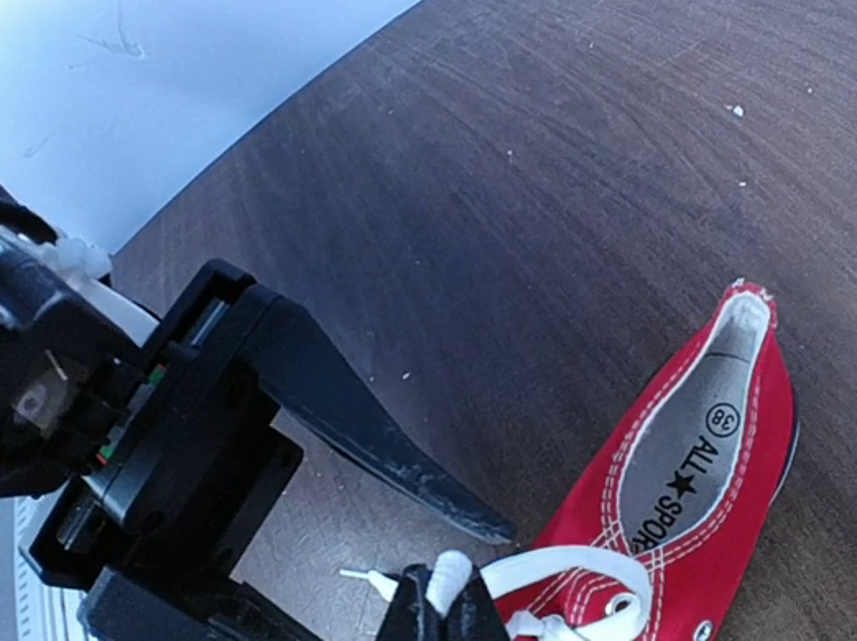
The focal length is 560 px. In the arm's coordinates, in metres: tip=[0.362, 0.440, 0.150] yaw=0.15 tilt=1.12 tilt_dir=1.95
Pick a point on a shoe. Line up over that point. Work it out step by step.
Shoe: pixel (617, 600)
Going straight down, the gripper lands at: (544, 609)
Error right in the image ≈ 0.022 m
Error up in the image ≈ -0.001 m
Image right, in the arm's axes = (cos(yaw), sin(yaw)) = (cos(0.15), sin(0.15)) = (0.989, 0.149)
Image up, in the arm's axes = (-sin(yaw), cos(yaw)) = (-0.149, 0.989)
Move = error right × image right + error up × image up = 0.022 × (0.989, 0.149) + (-0.001) × (-0.149, 0.989) = (0.022, 0.002) m
Goal = tip + move = (0.362, 0.440) + (0.022, 0.002) = (0.384, 0.442) m
Length of the move = √(0.022² + 0.002²) = 0.022 m
Lined up before moving (within 0.02 m)? 0.022 ≥ 0.02, so no
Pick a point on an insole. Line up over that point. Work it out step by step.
Insole: pixel (683, 457)
Going straight down, the gripper lands at: (544, 609)
Error right in the image ≈ 0.047 m
Error up in the image ≈ 0.051 m
Image right, in the arm's axes = (cos(yaw), sin(yaw)) = (cos(0.15), sin(0.15)) = (0.989, 0.149)
Image up, in the arm's axes = (-sin(yaw), cos(yaw)) = (-0.149, 0.989)
Move = error right × image right + error up × image up = 0.047 × (0.989, 0.149) + 0.051 × (-0.149, 0.989) = (0.039, 0.057) m
Goal = tip + move = (0.362, 0.440) + (0.039, 0.057) = (0.401, 0.497) m
Length of the move = √(0.039² + 0.057²) = 0.069 m
Lined up before moving (within 0.02 m)? 0.069 ≥ 0.02, so no
